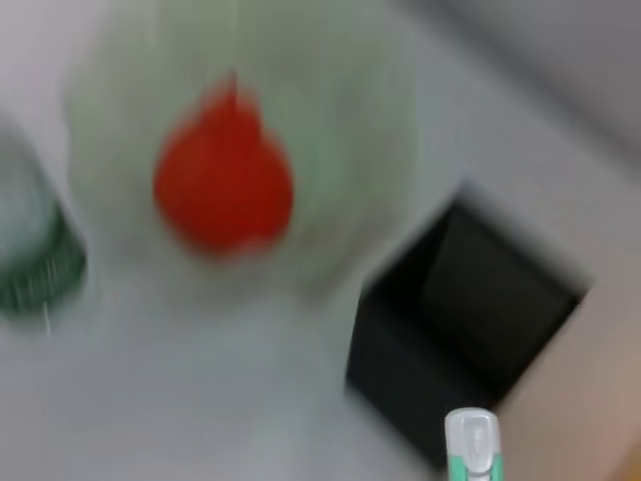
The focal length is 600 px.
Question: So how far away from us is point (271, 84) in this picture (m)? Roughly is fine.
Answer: 0.43 m

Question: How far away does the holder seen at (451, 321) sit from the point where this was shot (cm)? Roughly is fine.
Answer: 35 cm

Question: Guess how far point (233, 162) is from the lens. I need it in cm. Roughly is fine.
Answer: 33 cm

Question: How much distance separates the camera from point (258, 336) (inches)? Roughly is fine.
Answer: 14 in

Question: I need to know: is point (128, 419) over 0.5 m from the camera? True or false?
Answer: false

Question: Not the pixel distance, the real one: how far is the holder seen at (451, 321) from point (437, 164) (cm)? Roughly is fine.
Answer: 12 cm

